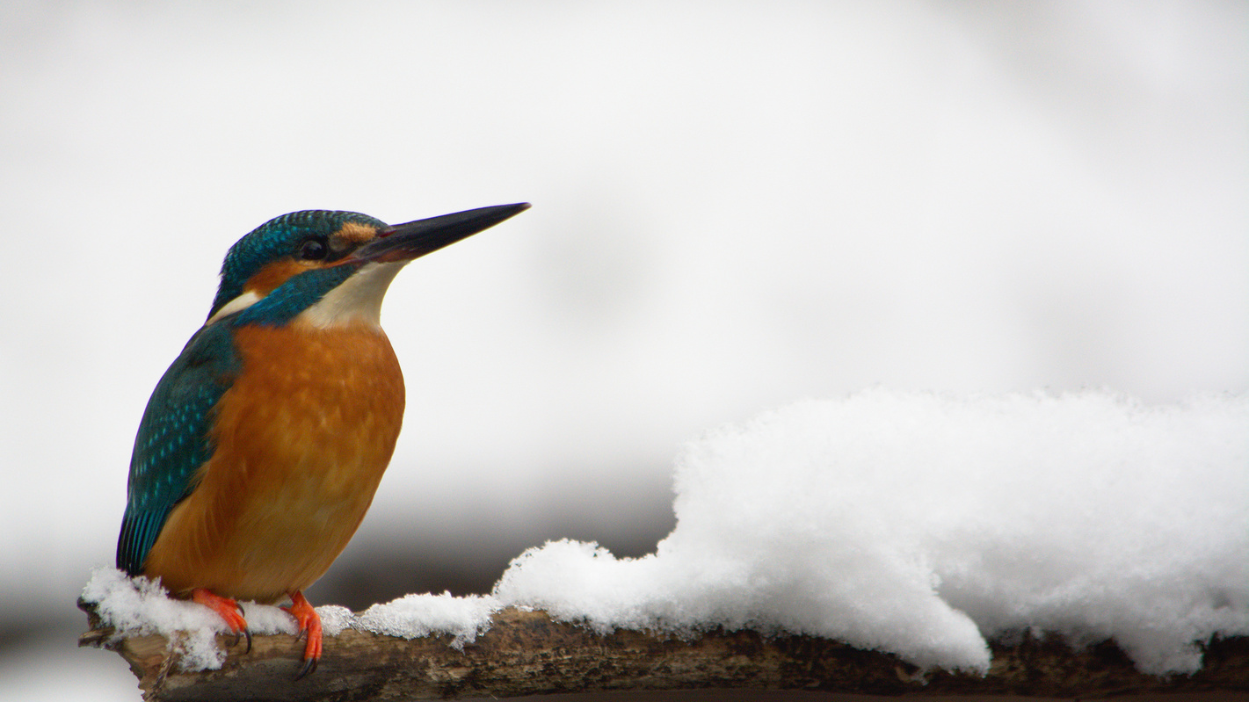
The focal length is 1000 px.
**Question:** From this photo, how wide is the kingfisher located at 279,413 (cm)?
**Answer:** 6.7 centimeters

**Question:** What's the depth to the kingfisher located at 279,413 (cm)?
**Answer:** 27.7 centimeters

